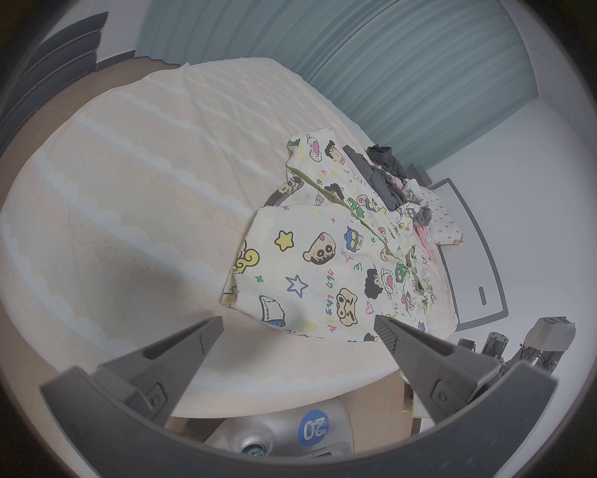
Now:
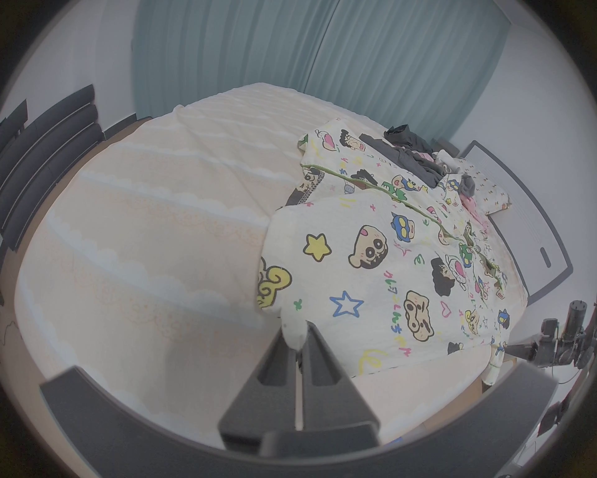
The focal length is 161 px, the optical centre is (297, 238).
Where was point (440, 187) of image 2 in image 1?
[398, 211]
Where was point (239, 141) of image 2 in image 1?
[237, 127]
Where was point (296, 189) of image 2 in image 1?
[277, 191]
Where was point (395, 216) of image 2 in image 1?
[349, 229]
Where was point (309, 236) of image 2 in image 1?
[281, 232]
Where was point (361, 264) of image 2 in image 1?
[311, 260]
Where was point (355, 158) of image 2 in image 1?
[333, 170]
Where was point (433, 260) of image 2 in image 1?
[369, 270]
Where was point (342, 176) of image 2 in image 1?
[317, 186]
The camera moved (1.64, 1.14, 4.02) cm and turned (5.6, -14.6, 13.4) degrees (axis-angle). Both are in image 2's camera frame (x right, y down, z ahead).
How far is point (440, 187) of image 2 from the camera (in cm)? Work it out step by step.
Match in image 1: (398, 211)
Lens distortion: too large to triangulate
Depth ~ 35.2 cm
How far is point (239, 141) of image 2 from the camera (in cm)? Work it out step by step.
Match in image 1: (237, 127)
Lens distortion: too large to triangulate
Depth ~ 21.5 cm
